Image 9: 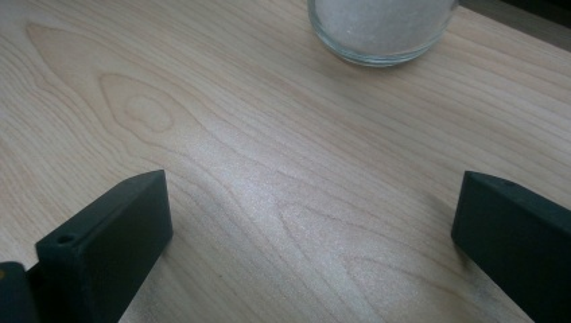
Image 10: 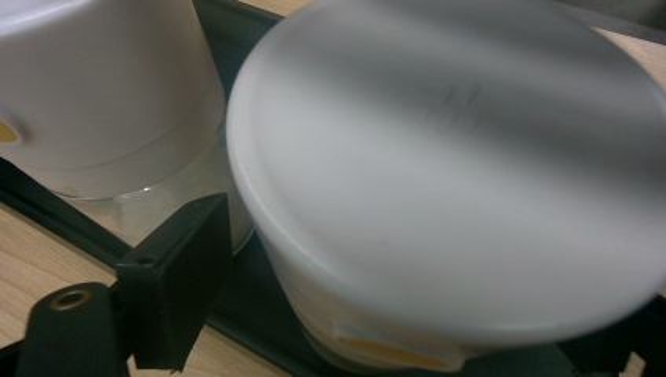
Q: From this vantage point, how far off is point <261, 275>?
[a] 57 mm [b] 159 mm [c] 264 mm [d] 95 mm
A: b
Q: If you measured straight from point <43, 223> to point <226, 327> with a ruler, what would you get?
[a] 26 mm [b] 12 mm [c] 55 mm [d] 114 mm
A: d
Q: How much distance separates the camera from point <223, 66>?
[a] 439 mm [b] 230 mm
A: b
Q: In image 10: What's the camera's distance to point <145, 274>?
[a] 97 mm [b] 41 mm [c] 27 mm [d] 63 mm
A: d
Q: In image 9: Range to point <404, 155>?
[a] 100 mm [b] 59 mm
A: a
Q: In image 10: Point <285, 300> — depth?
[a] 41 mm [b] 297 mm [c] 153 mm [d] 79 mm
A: c
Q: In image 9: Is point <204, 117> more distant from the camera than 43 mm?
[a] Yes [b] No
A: a
